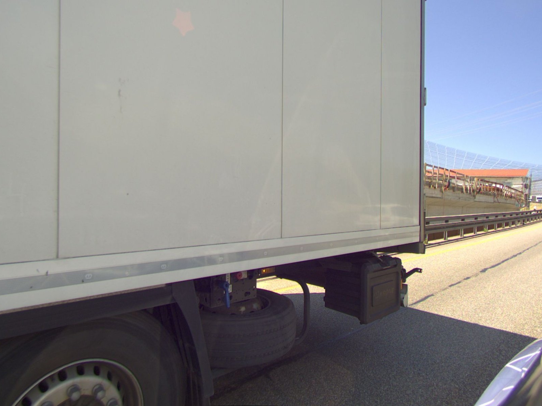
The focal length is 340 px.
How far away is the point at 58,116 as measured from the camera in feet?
3.69

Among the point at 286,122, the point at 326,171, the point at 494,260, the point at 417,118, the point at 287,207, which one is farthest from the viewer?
the point at 494,260

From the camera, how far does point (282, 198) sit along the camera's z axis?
180cm

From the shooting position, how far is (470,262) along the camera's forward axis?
28.7ft

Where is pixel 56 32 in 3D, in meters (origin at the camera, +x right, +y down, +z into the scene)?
(-0.73, -0.56, 1.10)

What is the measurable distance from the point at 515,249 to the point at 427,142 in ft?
32.6

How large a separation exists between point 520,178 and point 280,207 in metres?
89.4

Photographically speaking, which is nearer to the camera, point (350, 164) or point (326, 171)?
point (326, 171)

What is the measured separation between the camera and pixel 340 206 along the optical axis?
99.0 inches

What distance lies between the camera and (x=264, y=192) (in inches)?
66.9

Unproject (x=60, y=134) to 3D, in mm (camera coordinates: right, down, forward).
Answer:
(-757, -238, 1160)

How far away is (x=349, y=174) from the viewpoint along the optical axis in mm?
2567

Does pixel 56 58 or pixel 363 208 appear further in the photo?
pixel 363 208

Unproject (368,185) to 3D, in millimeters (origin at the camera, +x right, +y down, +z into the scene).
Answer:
(781, -134, 2775)

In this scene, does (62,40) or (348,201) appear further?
(348,201)

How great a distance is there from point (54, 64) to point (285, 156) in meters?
1.11

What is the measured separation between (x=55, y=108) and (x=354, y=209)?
210 centimetres

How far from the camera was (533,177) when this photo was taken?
267 ft

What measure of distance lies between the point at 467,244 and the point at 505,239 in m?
3.30

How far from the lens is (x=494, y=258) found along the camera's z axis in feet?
31.0

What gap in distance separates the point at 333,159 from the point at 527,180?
91304 millimetres

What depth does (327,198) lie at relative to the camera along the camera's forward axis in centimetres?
229

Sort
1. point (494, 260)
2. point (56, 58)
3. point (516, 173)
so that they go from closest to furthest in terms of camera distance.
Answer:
point (56, 58)
point (494, 260)
point (516, 173)
